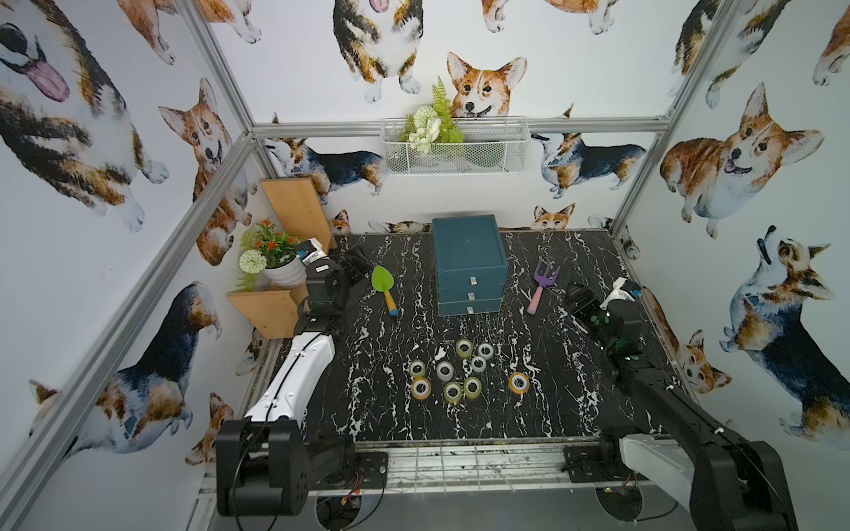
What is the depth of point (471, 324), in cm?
99.9
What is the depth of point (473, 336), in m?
0.970
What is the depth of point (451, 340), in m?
0.962
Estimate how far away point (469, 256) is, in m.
0.870
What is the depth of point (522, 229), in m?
1.288
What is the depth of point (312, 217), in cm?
108.0
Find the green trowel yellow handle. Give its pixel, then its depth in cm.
(382, 280), 110.3 cm
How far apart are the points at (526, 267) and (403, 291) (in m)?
0.427
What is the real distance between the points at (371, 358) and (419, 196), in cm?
56.6
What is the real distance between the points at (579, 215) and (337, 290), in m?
0.959
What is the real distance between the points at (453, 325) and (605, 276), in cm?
54.8
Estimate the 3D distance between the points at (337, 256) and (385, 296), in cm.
27.8
